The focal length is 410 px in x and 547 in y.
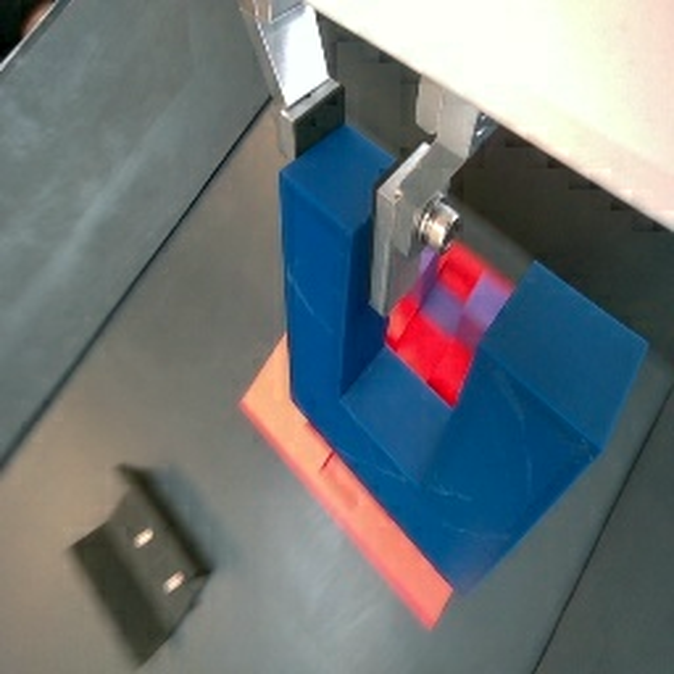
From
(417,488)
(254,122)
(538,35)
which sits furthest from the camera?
(254,122)

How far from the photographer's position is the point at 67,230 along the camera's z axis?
0.486m

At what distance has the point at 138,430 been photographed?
47.8 cm

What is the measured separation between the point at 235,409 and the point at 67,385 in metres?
0.225

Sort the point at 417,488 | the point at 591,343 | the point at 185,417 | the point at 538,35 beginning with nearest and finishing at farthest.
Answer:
the point at 538,35, the point at 591,343, the point at 417,488, the point at 185,417

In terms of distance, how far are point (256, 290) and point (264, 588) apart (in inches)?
9.81

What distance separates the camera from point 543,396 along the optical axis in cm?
9.2

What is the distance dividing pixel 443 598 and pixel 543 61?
346mm

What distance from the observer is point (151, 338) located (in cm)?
50.5

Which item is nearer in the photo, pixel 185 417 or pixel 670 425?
pixel 670 425

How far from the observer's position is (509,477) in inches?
4.40

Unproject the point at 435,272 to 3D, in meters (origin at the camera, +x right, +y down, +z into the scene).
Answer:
(0.103, -0.046, 0.397)

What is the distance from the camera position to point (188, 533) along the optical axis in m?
0.438

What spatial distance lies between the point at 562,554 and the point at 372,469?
31.4 centimetres

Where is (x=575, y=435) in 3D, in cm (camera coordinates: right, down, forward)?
(5.4, 1.6, 8.9)

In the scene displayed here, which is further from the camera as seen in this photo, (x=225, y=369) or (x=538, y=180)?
(x=225, y=369)

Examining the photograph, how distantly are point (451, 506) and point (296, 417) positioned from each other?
0.271 metres

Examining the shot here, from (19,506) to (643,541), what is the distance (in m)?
0.650

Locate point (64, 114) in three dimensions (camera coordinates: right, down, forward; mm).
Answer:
(-307, -193, 471)

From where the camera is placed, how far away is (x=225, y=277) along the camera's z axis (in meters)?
0.510

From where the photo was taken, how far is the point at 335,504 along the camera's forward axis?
1.221ft

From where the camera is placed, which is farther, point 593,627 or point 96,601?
point 96,601

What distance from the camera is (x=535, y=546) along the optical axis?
1.266 ft
